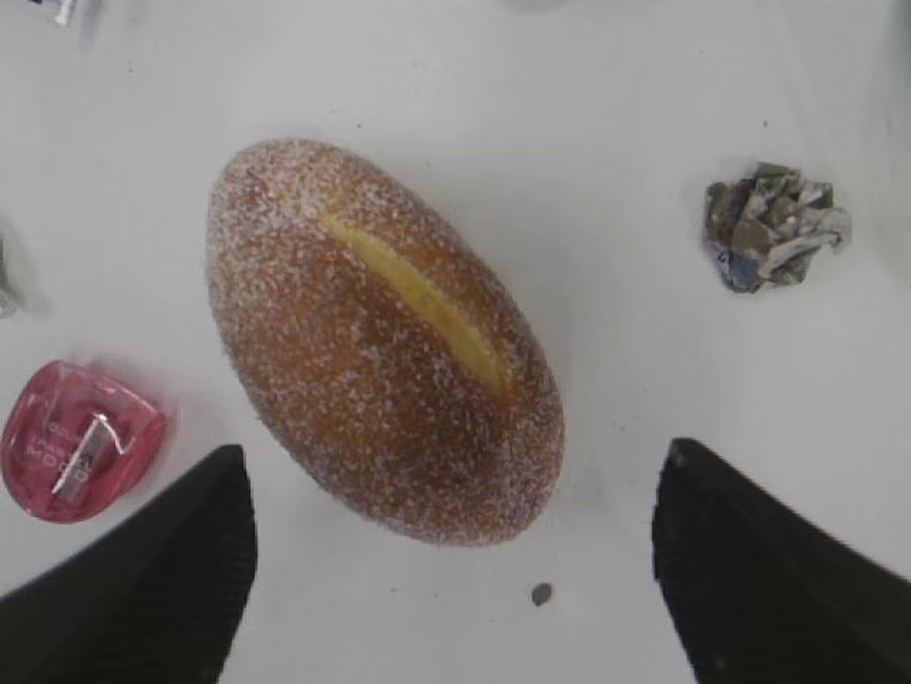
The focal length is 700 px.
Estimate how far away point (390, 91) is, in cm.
19.6
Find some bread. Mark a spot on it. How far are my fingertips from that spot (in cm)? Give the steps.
Where the fingertips would meet: pixel (451, 461), depth ≈ 12.1 cm
Bread: pixel (382, 339), depth ≈ 14.2 cm
Ahead = object depth - fingertip depth = 14.2 - 12.1 = 2.1 cm
Right of the fingertips ≈ -1.4 cm
Down from the fingertips ≈ -2.0 cm
Total distance = √(ahead² + right² + down²) = √(2.1² + (-1.4)² + (-2.0)²) = 3.2 cm
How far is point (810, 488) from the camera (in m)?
0.209
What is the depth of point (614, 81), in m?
0.196
